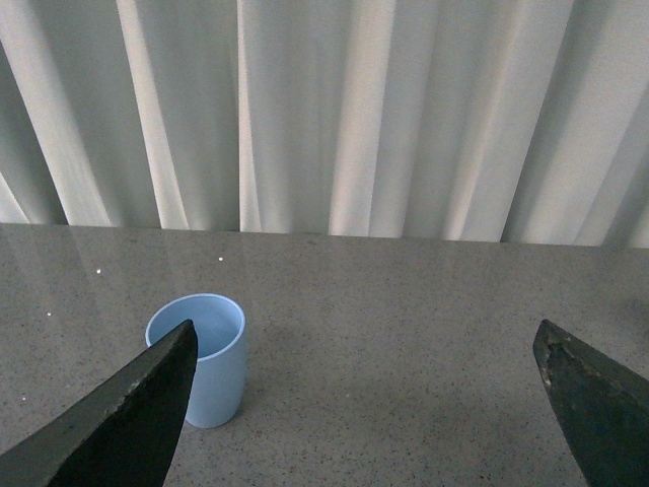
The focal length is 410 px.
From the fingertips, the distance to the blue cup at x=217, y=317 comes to 29.6 cm.
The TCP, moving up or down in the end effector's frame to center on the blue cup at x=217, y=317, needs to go 17.2 cm down.
